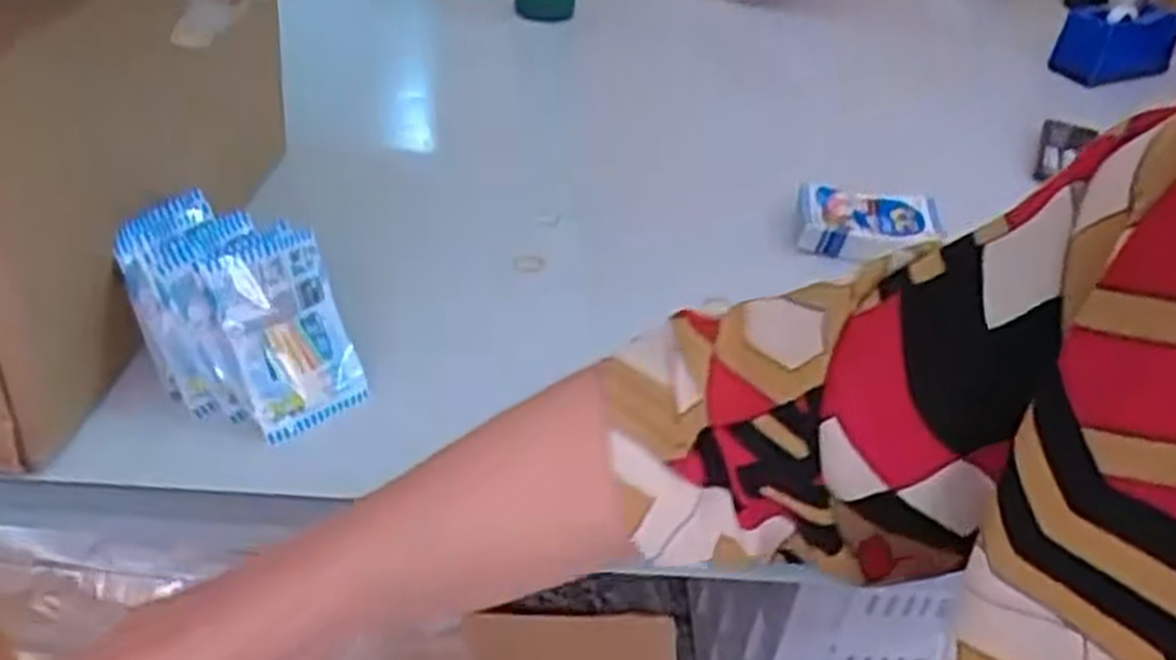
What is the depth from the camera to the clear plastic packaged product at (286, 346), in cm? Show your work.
Opposite edges: (248, 234), (317, 424)
Real span across the view ~ 11.4 cm
Span in the image = sqrt((317 - 248)**2 + (424 - 234)**2) = 202 px
Focal length ~ 1010 px
Depth = focal length * real span / span in the image = 1010 * 11.4 / 202 = 57.0 cm
